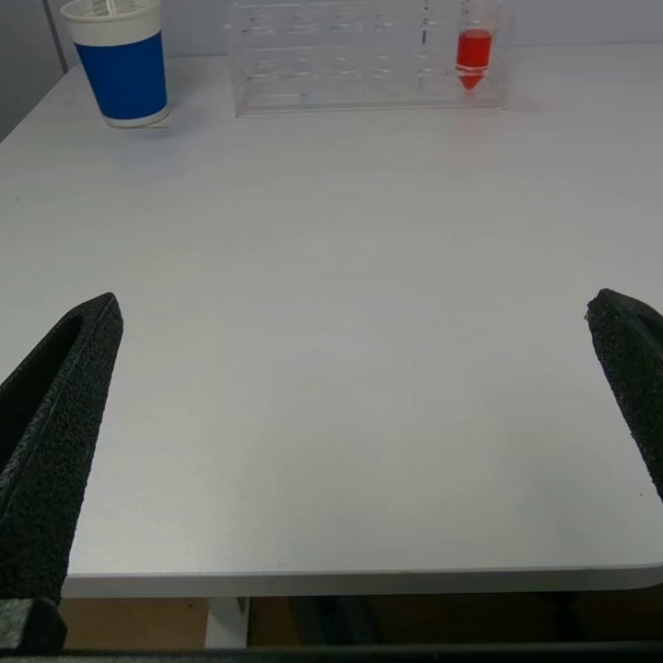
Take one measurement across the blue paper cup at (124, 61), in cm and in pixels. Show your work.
Physical size ≈ 6.4 cm
Edges: (84, 65), (163, 58)
Size in pixels = √((163 - 84)² + (65 - 58)²) = 79 px
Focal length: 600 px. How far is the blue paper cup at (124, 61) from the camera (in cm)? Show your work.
Distance = focal length × physical size / size in pixels = 600 × 6.4 / 79 = 48.6 cm
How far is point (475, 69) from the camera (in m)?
0.505
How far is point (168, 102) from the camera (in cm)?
55.9
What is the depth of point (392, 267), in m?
0.348
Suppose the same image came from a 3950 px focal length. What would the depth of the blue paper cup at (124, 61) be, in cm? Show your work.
Distance = focal length × physical size / size in pixels = 3950 × 6.4 / 79 = 320.0 cm
